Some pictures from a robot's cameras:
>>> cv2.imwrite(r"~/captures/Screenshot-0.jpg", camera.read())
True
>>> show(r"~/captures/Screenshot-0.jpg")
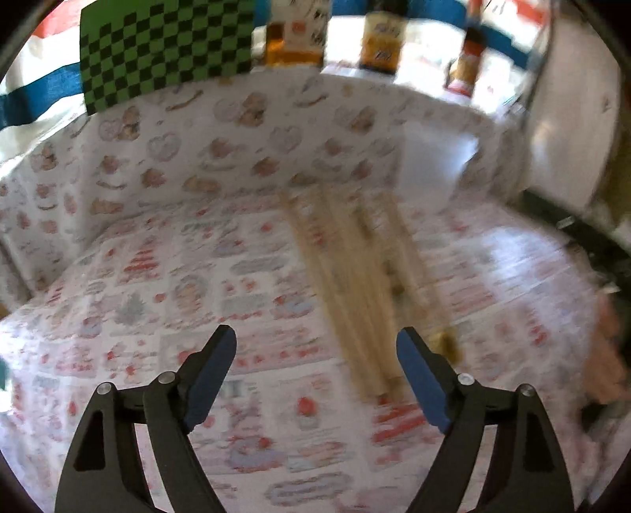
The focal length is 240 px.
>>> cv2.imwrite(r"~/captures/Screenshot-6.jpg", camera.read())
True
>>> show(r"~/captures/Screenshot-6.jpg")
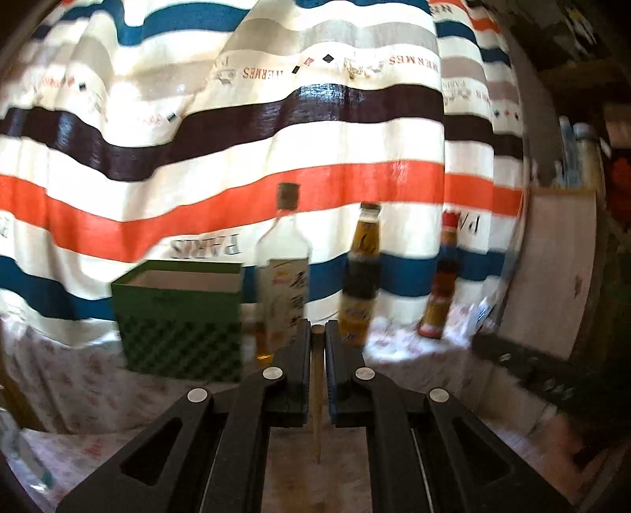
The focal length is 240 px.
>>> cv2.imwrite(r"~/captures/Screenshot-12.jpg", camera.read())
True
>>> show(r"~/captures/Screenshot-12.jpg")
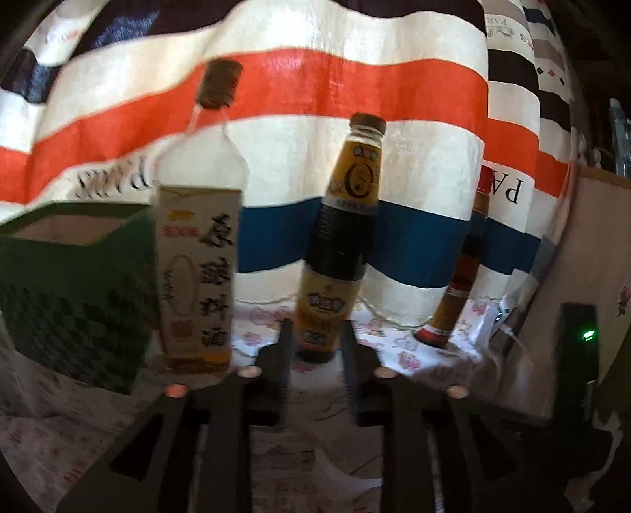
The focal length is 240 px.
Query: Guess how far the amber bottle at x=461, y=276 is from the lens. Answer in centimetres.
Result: About 27.2 centimetres
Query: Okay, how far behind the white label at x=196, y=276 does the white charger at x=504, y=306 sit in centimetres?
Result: About 15.8 centimetres
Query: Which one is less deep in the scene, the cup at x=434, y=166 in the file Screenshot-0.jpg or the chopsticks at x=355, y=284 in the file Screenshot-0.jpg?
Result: The chopsticks
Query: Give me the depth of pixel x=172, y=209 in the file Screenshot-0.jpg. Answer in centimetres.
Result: About 24.6 centimetres
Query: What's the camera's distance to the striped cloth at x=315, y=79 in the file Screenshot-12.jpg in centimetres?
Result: About 16.1 centimetres
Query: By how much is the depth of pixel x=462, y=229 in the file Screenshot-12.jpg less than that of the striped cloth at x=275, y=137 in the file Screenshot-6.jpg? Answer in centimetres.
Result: 12.5 centimetres
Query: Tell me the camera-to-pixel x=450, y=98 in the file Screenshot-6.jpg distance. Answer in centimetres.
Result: About 34.6 centimetres
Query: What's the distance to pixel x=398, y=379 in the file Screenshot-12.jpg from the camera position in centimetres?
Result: About 7.4 centimetres
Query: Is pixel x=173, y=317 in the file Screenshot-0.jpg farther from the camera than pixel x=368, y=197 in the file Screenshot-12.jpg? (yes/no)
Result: No
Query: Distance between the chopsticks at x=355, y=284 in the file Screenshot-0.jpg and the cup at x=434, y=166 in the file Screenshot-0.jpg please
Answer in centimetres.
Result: About 17.3 centimetres
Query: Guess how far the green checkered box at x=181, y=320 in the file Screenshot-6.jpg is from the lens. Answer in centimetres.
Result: About 24.5 centimetres
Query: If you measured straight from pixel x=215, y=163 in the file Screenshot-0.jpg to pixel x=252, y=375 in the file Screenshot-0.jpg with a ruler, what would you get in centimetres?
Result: About 21.3 centimetres
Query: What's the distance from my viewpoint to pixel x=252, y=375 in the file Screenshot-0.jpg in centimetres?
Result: About 13.2 centimetres
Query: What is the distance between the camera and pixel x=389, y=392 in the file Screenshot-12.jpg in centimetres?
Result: About 6.9 centimetres
